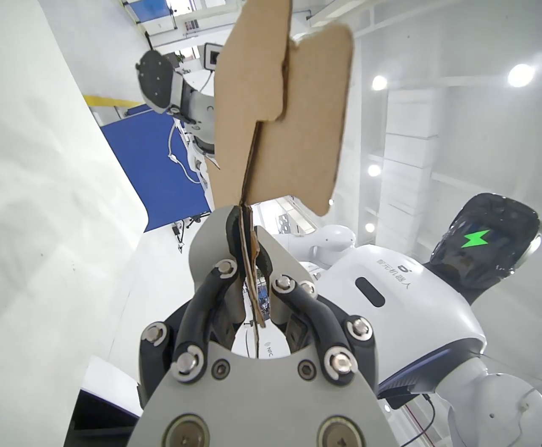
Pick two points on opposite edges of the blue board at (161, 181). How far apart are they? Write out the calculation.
Actual span ≈ 58.7 cm
Edge pixels: (133, 116), (178, 220)
Span in pixels = √((178 − 133)² + (220 − 116)²) = 113 px
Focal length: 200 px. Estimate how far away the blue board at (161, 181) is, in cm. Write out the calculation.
Distance = focal length × actual span / span in pixels = 200 × 58.7 / 113 = 103.9 cm
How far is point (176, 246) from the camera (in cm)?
296.2
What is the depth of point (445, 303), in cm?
33.0
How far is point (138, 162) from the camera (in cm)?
104.1
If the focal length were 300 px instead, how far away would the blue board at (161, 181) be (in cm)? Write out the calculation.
Distance = focal length × actual span / span in pixels = 300 × 58.7 / 113 = 155.8 cm
